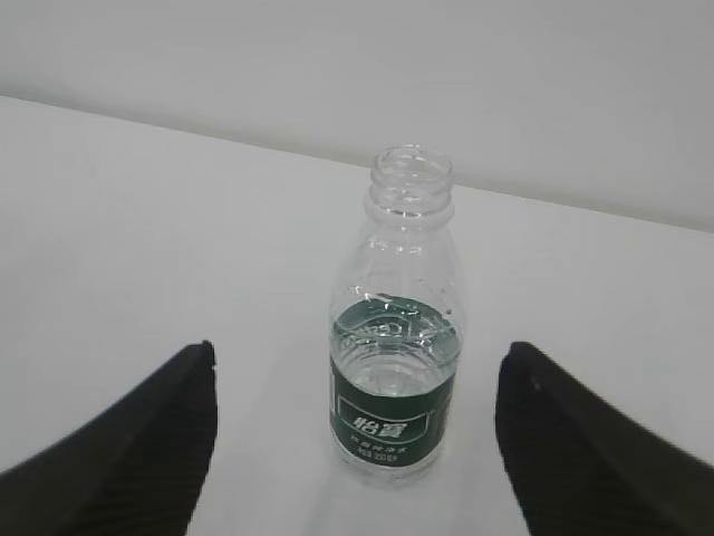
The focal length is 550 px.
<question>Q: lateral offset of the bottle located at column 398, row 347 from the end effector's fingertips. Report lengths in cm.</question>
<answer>2.0 right</answer>
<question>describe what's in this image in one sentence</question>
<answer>A clear plastic bottle with a green label and white Chinese text stands on a white surface, with two black gripper fingers at the lower left and right.</answer>
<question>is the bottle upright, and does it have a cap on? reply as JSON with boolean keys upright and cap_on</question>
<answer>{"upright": true, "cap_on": false}</answer>
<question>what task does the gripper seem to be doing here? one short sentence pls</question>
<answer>It seems to be lining up to grasp the plastic bottle.</answer>
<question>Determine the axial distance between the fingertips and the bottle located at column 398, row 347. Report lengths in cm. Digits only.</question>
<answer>9.0</answer>
